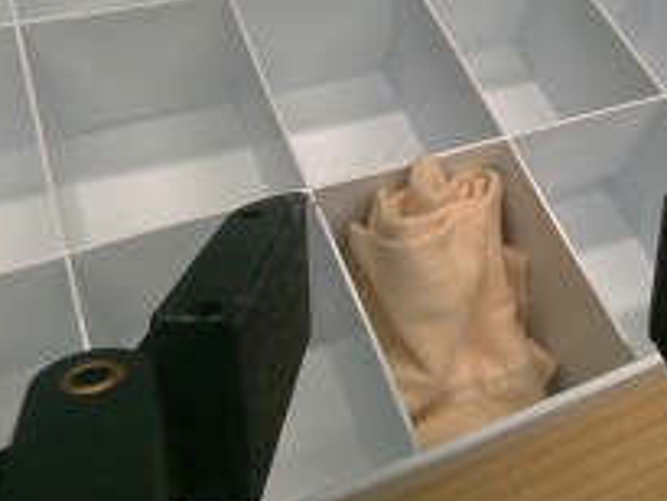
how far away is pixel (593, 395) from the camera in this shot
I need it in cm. 15.1
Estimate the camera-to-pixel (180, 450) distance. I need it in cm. 7.5
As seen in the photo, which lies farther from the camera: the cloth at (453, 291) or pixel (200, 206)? pixel (200, 206)
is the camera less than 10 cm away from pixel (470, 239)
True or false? False.
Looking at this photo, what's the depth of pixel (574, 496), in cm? 21.1
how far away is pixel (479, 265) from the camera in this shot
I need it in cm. 19.5
